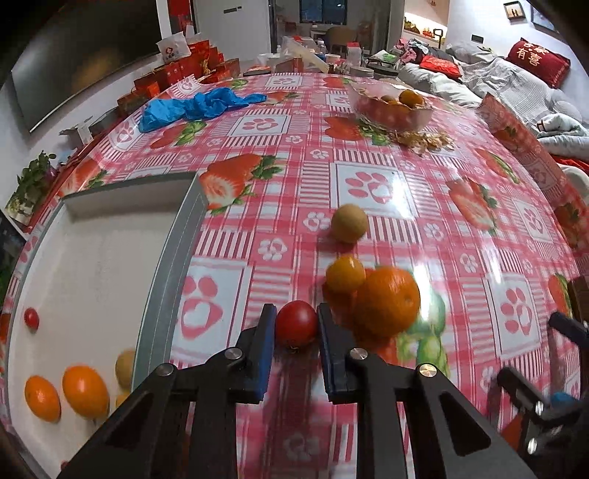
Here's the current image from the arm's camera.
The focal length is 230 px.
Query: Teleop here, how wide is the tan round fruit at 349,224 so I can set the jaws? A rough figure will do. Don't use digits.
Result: Three centimetres
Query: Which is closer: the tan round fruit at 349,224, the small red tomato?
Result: The small red tomato
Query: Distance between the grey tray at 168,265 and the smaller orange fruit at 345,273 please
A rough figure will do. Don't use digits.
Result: Ten centimetres
